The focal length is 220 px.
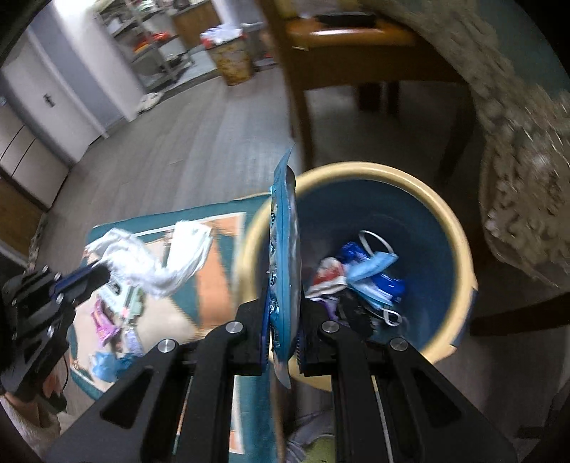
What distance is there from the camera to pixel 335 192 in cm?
28.8

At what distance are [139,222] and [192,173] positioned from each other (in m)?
0.445

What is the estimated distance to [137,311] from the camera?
28.1 cm

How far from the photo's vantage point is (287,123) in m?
0.751

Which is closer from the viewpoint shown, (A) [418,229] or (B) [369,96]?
(A) [418,229]

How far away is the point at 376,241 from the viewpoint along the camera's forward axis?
35.5cm

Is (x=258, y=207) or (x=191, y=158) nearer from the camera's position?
(x=258, y=207)

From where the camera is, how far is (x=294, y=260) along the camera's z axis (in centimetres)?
7.4

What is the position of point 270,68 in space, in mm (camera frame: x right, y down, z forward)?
(-78, -1024, 1079)

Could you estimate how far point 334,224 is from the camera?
355 mm

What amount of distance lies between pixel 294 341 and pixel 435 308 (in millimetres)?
231

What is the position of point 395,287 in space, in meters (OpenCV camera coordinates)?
(0.199, 0.096, 0.341)

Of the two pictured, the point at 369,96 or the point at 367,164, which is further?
the point at 369,96

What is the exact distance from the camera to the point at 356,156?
1.984 ft

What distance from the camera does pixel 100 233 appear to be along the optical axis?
39.7cm

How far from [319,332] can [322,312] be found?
14 mm

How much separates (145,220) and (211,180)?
0.379m

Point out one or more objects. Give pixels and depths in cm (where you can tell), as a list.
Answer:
- blue face mask (372, 265): 32.5 cm
- blue blister pack (283, 249)
- bin (460, 256): 17.9 cm
- rug (214, 270): 28.0 cm
